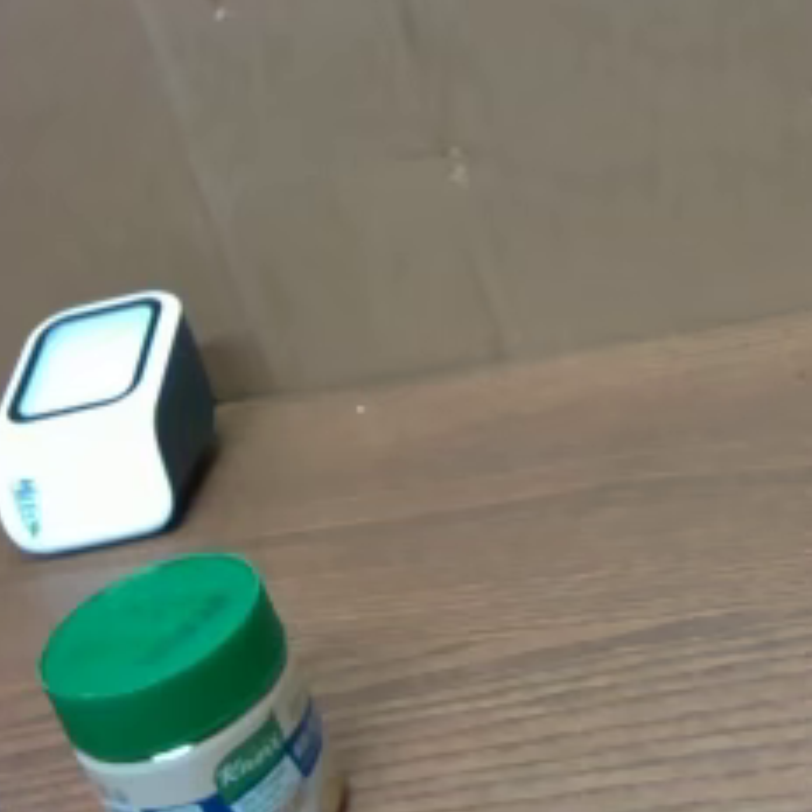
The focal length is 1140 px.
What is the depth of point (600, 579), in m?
0.440
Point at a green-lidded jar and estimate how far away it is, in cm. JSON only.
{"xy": [173, 684], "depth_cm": 30.3}
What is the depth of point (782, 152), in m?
0.580
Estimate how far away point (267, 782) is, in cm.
32.3
